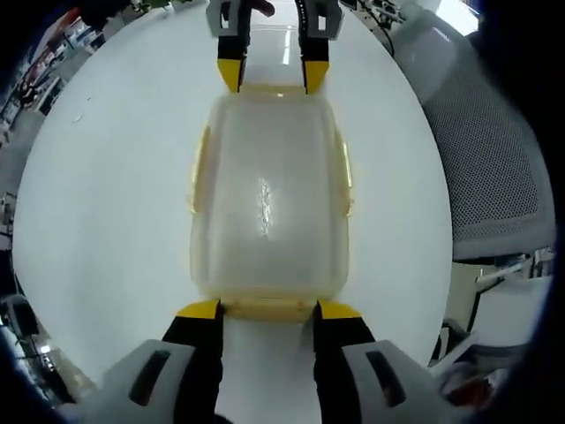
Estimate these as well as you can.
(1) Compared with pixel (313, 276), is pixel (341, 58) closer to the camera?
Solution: No
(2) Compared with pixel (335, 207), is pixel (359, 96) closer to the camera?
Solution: No
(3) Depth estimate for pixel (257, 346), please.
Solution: 0.113 m
